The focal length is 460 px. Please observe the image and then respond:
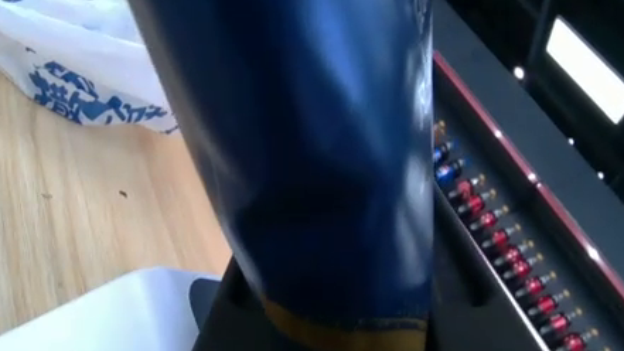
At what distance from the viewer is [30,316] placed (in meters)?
0.151

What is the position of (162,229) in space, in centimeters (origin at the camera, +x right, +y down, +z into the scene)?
(-8.9, 3.2, 27.1)

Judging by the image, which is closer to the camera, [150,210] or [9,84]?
[9,84]

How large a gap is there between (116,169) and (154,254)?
56 mm

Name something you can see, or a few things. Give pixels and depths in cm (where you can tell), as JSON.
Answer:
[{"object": "white shopping bag", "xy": [43, 38], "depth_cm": 19.5}, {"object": "dark blue tube", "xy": [312, 116]}]

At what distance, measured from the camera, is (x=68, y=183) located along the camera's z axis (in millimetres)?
214

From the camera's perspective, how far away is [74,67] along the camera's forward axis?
0.710 feet

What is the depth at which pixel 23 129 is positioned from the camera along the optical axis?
0.680 feet

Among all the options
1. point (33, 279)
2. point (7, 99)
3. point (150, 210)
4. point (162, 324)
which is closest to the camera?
point (162, 324)

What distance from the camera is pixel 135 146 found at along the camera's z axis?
307mm

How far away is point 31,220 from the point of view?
17.9 cm

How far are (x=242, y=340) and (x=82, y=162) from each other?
200mm

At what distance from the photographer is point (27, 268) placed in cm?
16.3

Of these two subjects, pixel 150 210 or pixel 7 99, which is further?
pixel 150 210

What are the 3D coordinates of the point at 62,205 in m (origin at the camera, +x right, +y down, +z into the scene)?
(-0.110, 0.014, 0.201)

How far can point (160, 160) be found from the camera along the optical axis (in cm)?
33.0

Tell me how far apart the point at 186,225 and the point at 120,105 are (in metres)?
0.090

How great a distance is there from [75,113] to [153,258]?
90 millimetres
